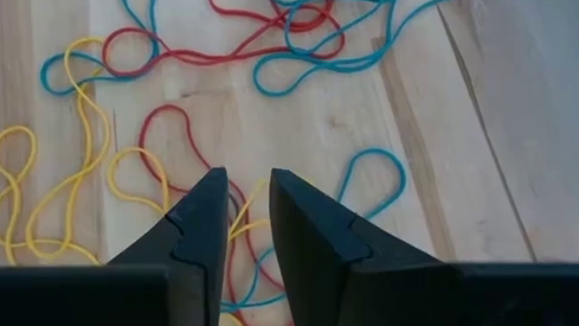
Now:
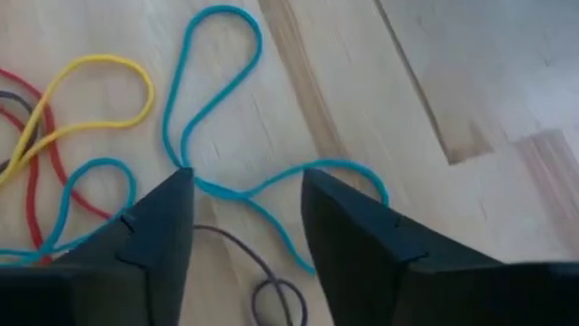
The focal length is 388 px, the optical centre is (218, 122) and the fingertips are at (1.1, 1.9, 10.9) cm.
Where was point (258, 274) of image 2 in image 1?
out of view
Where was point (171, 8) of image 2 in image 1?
[339, 144]
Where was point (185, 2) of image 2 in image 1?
[350, 141]
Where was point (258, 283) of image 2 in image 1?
out of view
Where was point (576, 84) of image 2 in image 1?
out of view
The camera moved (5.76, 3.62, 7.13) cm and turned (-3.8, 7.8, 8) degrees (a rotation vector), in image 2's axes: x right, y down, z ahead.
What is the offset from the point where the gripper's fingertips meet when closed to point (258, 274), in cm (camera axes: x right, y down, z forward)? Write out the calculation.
Same point in image 1: out of view, so can't triangulate
Estimated depth ~ 13.7 cm
Right of the camera = (x - centre x) * depth / focal length = (258 - 218) * 13.7 / 388 = 1.4 cm
Down from the camera = (y - centre y) * depth / focal length = (274 - 122) * 13.7 / 388 = 5.4 cm
Offset = (right, down, depth) - fingertips = (1.4, 5.4, 13.7) - (1.1, 1.9, 10.9) = (0.3, 3.5, 2.8) cm
Between the fingers? no
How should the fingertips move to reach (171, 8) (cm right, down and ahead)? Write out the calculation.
Same point in image 1: (339, 144)
Lens distortion: small
With the camera's turn undone = (339, 144) rotated by (3.8, -7.8, -8) degrees = (283, 105)
Shift in x = 283 - 171 = 112 px
Pixels from centre = 283 - 218 = 65 px
Depth = (focal length * move right - pixels from centre * move ahead) / shift = (388 * 5.76 - 65 * 7.13) / 112 = (2234.88 - 463.45) / 112 = 1771.43 / 112 = 15.8 cm
Right of the camera = (x - centre x) * depth / focal length = (171 - 218) * 15.8 / 388 = -1.9 cm
Down from the camera = (y - centre y) * depth / focal length = (8 - 122) * 15.8 / 388 = -4.6 cm
Offset = (right, down, depth) - fingertips = (-1.9, -4.6, 15.8) - (1.1, 1.9, 10.9) = (-3.0, -6.5, 4.9) cm
Between the fingers? no
